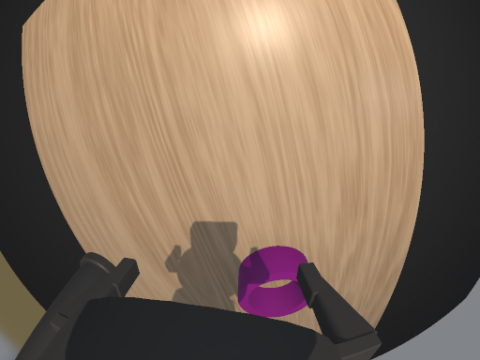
I need the offset from my fingertips to the surface at <362, 277> along my own left/right, up/down and forward/back axes. Use cm. Answer in JSON. Count right and up and forward as positive.
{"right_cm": 22.9, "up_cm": -16.2, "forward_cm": 15.6}
I need the offset from my fingertips to the surface at <287, 172> along my own left/right, up/down and forward/back axes. Use cm. Answer in JSON. Count right and up and forward as positive.
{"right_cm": 6.5, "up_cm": 2.5, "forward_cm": 13.2}
I need the offset from my fingertips to the surface at <312, 54> along my own left/right, up/down and forward/back axes. Use cm. Answer in JSON. Count right and up and forward as positive.
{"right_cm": 8.7, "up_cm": 15.0, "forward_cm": 11.1}
